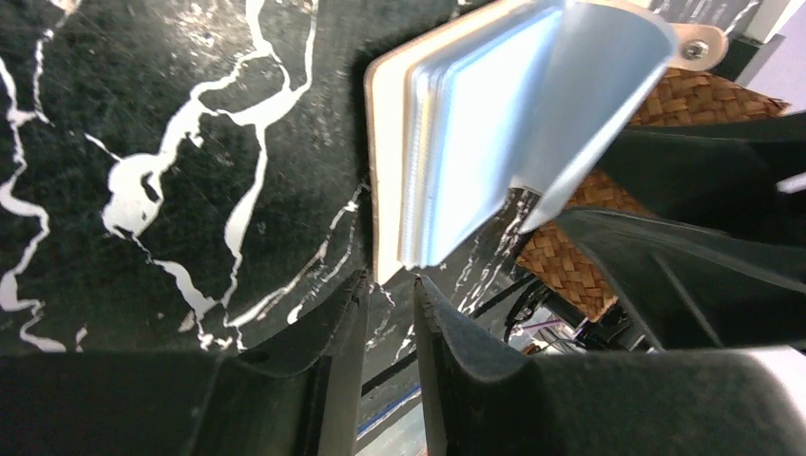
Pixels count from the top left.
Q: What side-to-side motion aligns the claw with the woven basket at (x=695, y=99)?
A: 7.9 in right.
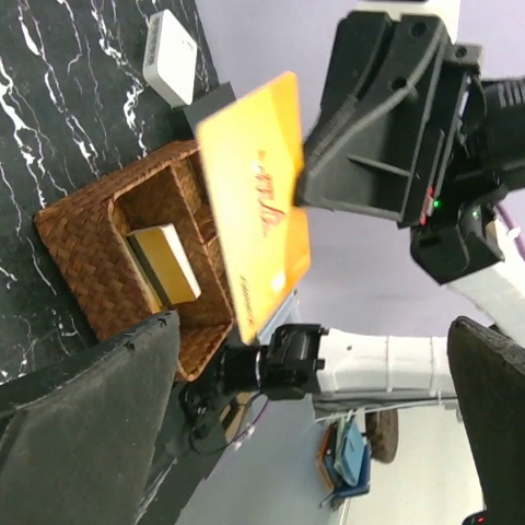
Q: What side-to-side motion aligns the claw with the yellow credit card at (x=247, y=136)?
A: 0.8 in left.
